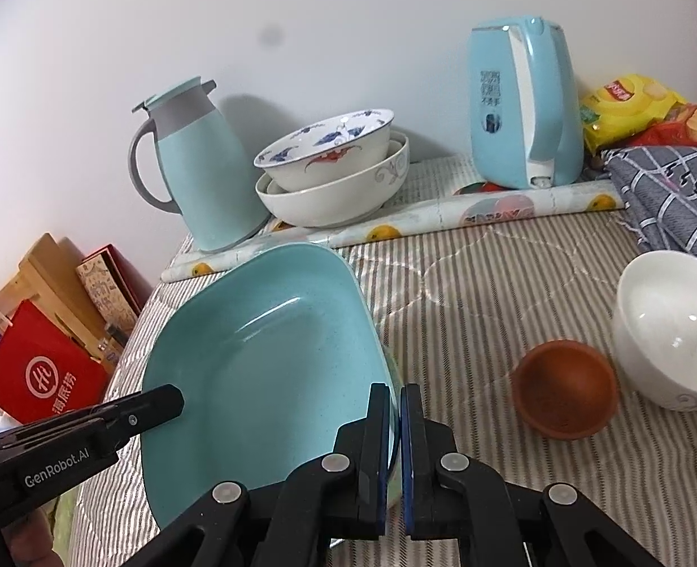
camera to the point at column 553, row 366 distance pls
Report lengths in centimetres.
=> 19.9
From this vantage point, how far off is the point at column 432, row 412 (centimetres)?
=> 22.6
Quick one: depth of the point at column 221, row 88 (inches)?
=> 17.9
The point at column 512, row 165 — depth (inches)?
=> 13.6
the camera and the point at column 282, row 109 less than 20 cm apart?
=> no
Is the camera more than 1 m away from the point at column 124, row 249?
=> no
